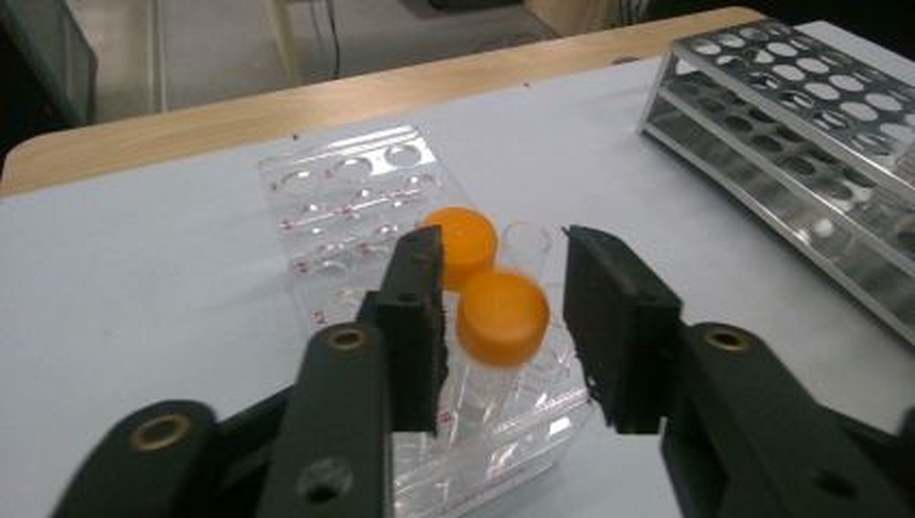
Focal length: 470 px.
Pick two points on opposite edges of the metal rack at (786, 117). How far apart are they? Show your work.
True size ≈ 12.2 cm
Opposite edges: (769, 223), (886, 73)
Size in the image = sqrt((886 - 769)^2 + (223 - 73)^2) = 190 px
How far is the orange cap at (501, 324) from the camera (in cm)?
9.9
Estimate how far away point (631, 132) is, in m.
0.37
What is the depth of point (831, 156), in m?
0.27
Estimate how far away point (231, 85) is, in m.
1.67
